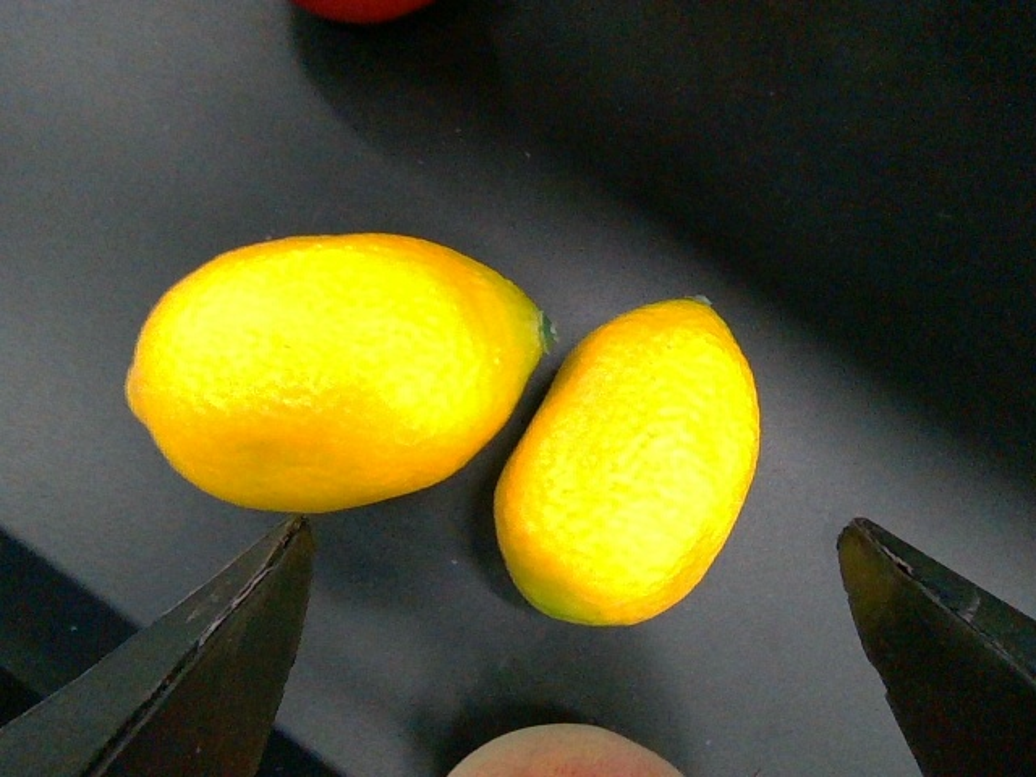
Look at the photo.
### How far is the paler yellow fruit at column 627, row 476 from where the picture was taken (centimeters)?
The paler yellow fruit at column 627, row 476 has a depth from the camera of 13 centimeters.

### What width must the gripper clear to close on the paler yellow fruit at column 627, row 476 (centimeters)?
The width across the paler yellow fruit at column 627, row 476 works out to 5 centimeters.

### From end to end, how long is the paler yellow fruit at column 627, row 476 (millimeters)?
The object referred to as the paler yellow fruit at column 627, row 476 is roughly 75 millimeters long.

